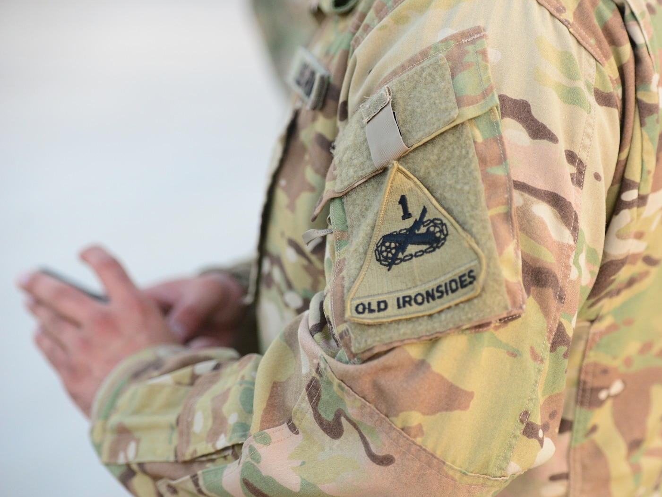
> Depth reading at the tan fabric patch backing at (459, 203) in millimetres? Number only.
477
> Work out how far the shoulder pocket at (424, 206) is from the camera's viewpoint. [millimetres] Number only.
487
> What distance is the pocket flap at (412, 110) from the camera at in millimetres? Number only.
499
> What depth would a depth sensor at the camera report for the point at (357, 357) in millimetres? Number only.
500
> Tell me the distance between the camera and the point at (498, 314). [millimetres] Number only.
470
